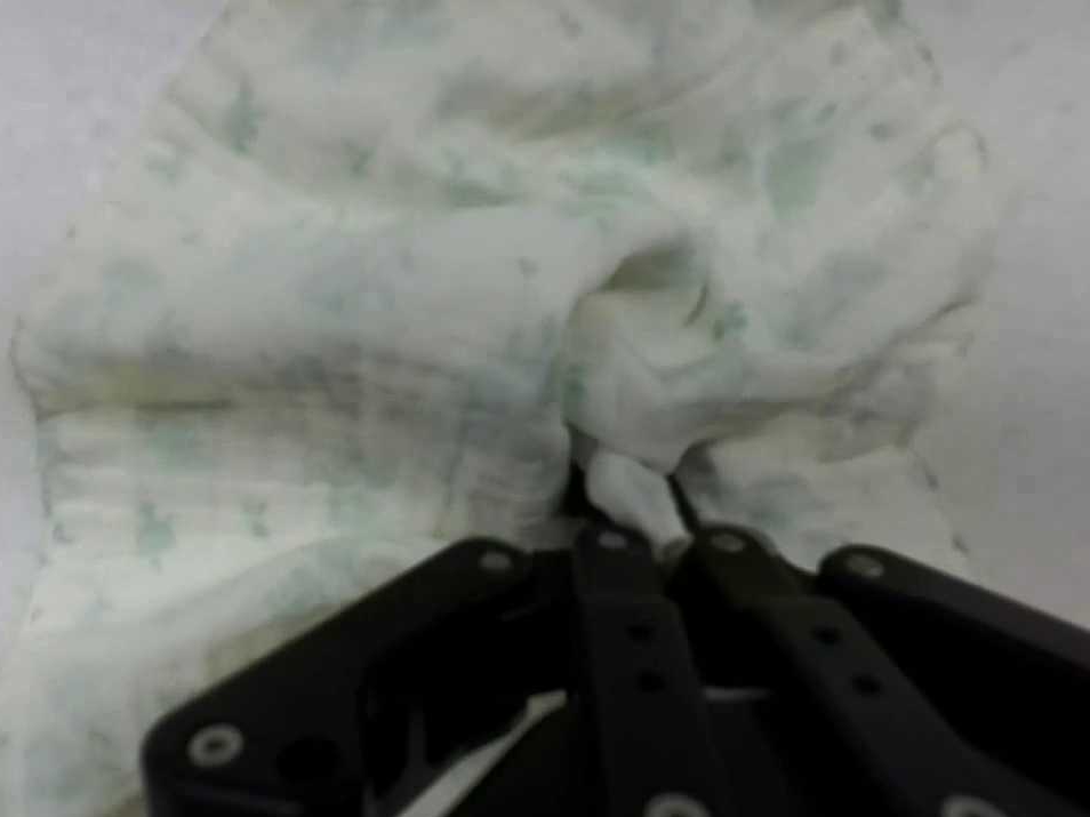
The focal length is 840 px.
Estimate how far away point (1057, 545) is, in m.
0.19
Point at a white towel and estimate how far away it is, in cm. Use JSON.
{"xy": [310, 321], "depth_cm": 14.1}
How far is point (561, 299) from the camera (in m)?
0.14
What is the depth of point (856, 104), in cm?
14.6
